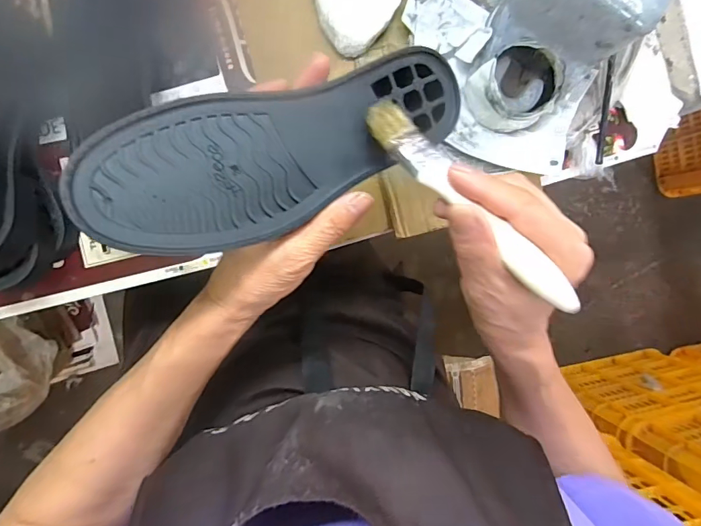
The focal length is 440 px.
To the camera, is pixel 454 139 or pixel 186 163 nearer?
pixel 186 163

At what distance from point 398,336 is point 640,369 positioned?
1.047 metres

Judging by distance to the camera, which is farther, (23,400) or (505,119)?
(23,400)

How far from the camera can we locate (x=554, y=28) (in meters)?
0.370

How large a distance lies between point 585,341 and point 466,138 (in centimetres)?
108.2

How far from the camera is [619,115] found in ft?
1.512

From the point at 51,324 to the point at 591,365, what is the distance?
4.618 feet

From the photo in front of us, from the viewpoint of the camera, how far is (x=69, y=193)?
0.200 metres

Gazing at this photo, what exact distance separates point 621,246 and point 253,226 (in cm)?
129.5

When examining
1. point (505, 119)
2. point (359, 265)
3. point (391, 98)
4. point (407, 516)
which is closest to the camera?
point (407, 516)

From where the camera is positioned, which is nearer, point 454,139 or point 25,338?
point 454,139

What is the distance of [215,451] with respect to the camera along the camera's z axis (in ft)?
0.902

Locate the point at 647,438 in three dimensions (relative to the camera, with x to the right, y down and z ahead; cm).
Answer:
(57.8, 33.6, 87.3)

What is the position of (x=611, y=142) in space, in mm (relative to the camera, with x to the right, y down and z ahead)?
(285, -133, 464)

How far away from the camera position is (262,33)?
0.409m

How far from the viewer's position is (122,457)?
11.56 inches

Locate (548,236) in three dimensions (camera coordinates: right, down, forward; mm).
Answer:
(101, -14, 222)

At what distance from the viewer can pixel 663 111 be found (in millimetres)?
476

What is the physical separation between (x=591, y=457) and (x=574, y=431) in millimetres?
26

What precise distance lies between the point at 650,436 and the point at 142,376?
958 millimetres

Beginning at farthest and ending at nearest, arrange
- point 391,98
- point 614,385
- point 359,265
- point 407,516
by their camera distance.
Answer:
point 614,385, point 359,265, point 391,98, point 407,516

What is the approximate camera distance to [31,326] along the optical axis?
3.069ft

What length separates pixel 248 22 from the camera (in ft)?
1.341
